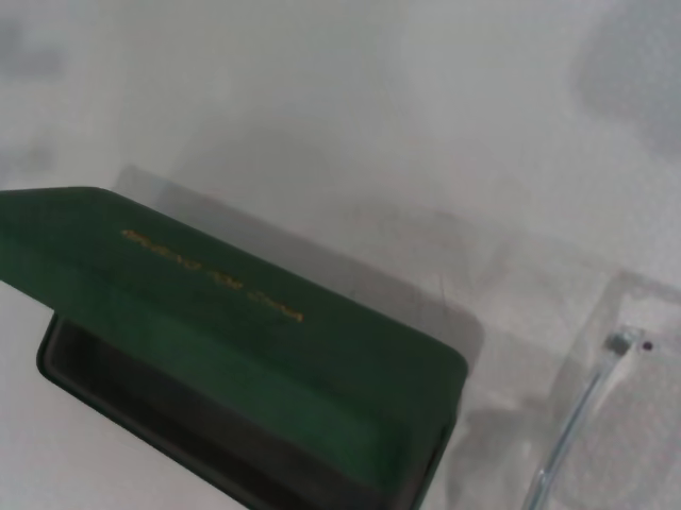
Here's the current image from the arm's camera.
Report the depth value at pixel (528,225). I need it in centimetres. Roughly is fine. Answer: around 22 cm
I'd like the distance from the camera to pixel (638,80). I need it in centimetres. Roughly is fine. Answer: around 22 cm
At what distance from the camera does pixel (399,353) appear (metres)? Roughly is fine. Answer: around 0.19 m
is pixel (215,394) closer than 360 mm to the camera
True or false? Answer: true
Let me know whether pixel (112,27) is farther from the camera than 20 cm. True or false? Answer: true
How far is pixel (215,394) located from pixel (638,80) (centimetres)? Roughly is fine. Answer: around 17 cm
